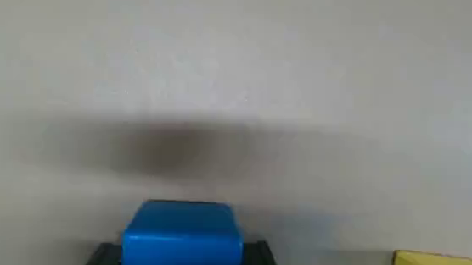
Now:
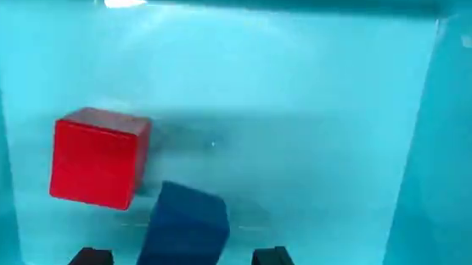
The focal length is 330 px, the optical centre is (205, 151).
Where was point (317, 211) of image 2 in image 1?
out of view
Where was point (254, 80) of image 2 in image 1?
out of view
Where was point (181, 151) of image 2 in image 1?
out of view
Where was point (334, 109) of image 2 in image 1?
out of view
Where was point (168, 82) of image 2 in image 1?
out of view
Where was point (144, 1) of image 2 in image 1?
out of view
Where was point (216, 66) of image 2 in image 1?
out of view
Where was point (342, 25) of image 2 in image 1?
out of view
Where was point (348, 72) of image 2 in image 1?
out of view
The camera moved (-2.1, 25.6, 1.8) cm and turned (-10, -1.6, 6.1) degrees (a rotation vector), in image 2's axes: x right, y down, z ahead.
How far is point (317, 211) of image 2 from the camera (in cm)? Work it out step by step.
Match in image 1: out of view, so can't triangulate
Estimated depth ≈ 25.8 cm
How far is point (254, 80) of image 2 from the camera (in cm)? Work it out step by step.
Match in image 1: out of view, so can't triangulate
Estimated depth ≈ 22.8 cm
